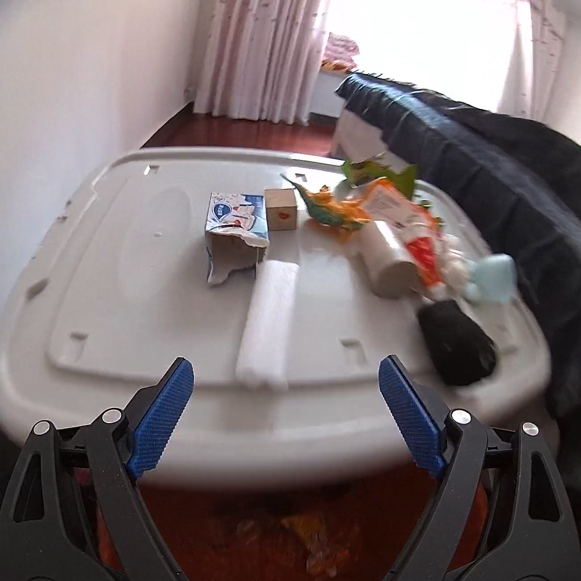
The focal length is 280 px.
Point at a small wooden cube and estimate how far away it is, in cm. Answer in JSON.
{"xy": [281, 209], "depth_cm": 28.2}
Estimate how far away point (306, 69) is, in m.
1.398
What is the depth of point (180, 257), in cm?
24.5
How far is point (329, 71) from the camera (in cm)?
148.0
